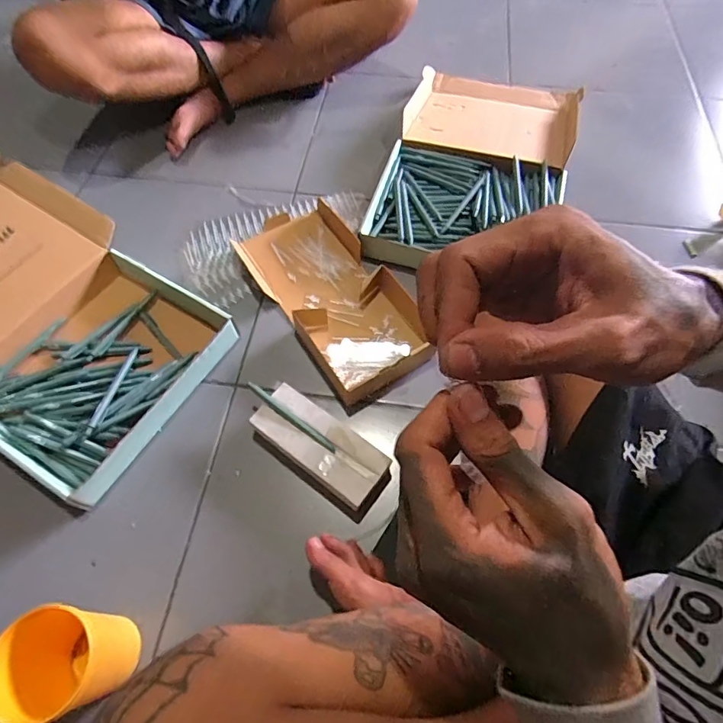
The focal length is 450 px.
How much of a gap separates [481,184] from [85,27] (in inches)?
26.33

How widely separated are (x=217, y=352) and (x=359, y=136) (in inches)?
22.55

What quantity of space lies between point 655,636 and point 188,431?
55.5 centimetres

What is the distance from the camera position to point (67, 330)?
2.231 feet

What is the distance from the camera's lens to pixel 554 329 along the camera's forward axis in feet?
0.591

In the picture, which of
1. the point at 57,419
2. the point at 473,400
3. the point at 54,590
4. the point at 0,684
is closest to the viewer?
the point at 473,400

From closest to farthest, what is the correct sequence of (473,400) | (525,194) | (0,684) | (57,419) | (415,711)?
(473,400) → (415,711) → (0,684) → (57,419) → (525,194)

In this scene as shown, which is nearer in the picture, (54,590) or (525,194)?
(54,590)

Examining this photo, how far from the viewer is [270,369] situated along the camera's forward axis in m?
0.675

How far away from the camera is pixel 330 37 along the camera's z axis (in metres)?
0.868

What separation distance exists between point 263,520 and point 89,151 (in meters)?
0.787

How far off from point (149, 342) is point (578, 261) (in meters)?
0.638

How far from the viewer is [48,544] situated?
54.4 centimetres

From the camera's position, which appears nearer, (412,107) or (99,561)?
(99,561)

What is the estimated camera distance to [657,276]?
0.616 ft

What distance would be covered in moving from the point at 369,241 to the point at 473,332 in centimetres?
56.0

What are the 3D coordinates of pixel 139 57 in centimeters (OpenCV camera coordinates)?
(-36.5, -50.1, 74.5)

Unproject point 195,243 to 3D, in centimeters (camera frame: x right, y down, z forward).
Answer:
(-28.3, -20.1, 77.0)

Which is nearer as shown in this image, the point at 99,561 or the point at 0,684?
the point at 0,684

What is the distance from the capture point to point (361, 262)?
74.6 cm

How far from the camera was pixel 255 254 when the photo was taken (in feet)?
2.452

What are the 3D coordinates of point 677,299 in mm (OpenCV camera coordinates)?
(129, -25, 184)

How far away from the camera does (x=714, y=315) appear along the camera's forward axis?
0.636 feet
